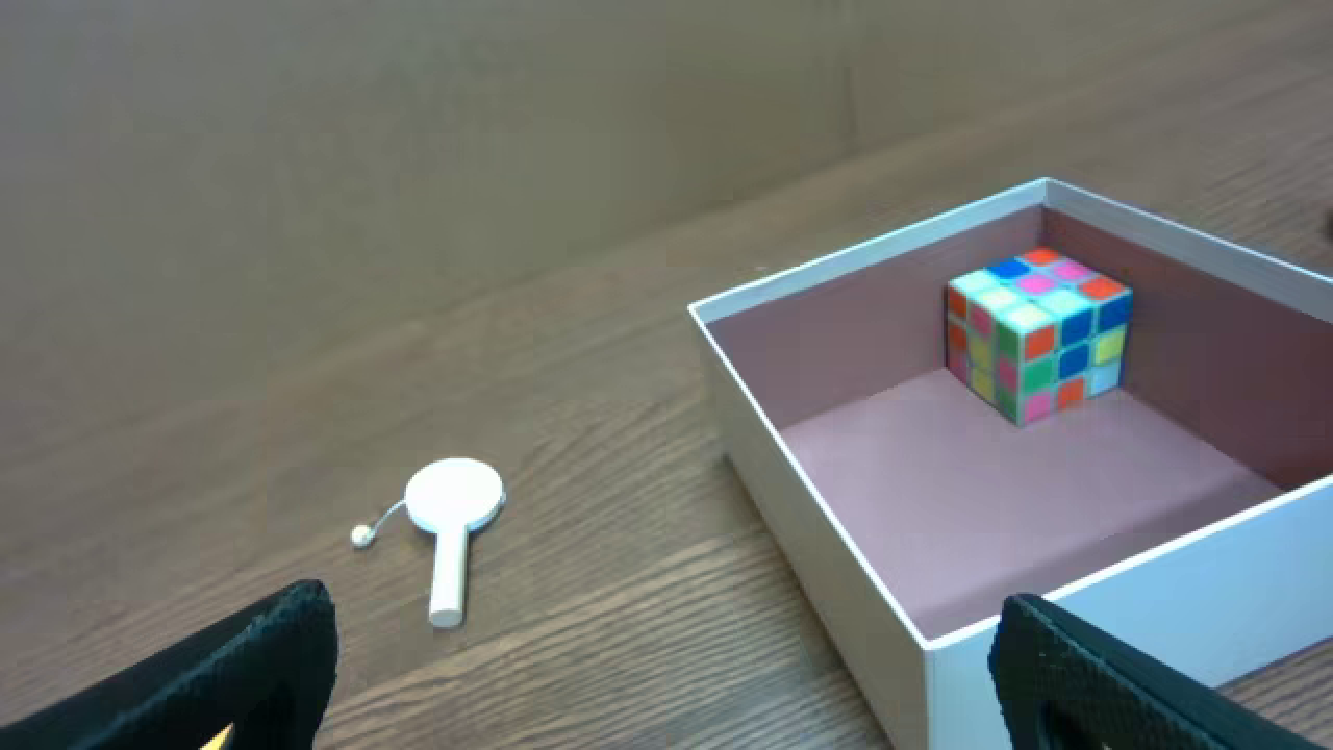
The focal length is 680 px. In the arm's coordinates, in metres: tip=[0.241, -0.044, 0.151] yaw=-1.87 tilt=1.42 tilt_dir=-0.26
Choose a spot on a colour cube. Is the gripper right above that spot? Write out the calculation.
Colour cube: at (1034, 309)
Where the gripper would land: below the image
Offset right in the image ≈ 0.144 m
Offset up in the image ≈ 0.207 m
Image right, in the arm's axes = (cos(yaw), sin(yaw)) = (cos(-1.87), sin(-1.87)) = (-0.295, -0.956)
Image up, in the arm's axes = (-sin(yaw), cos(yaw)) = (0.956, -0.295)
Move = offset right · image right + offset up · image up = 0.144 · (-0.295, -0.956) + 0.207 · (0.956, -0.295) = (0.155, -0.199) m
Target = tip + move = (0.241, -0.044) + (0.155, -0.199) = (0.396, -0.243) m
Distance to move = √(0.155² + (-0.199)²) = 0.252 m
Lined up (within 0.02 m)? 0.252 ≥ 0.02, so no
